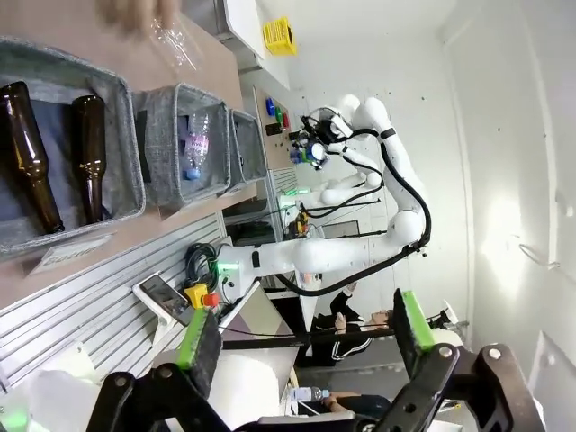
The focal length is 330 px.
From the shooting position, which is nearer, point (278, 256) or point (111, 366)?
point (111, 366)

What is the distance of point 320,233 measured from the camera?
10.137 ft

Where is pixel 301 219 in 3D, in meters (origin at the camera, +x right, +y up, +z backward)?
(0.096, 0.017, -2.510)

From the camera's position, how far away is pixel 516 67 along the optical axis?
175.9cm

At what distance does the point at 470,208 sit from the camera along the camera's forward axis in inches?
129.04

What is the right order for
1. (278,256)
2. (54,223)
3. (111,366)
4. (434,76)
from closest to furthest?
1. (54,223)
2. (111,366)
3. (278,256)
4. (434,76)

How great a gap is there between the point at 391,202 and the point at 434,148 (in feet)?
2.534

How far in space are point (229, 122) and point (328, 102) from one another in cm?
273.6

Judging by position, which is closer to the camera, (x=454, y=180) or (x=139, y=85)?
(x=139, y=85)

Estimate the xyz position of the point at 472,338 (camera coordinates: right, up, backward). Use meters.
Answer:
(2.361, -1.504, -3.521)

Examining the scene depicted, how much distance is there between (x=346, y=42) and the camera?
3.123 meters

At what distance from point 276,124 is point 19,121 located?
2062 millimetres

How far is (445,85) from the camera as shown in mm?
3030

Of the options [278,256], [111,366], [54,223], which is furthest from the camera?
[278,256]

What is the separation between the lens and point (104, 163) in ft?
1.348

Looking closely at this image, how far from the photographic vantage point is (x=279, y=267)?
1085 mm

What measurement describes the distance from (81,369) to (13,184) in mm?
366

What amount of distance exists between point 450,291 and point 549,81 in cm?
279.9

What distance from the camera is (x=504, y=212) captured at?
8.082 feet

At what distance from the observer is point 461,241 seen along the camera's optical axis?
11.246 feet

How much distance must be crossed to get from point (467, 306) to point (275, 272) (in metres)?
3.510

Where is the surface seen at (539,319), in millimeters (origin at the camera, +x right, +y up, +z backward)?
(1950, -759, -1911)

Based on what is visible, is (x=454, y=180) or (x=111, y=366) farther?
(x=454, y=180)
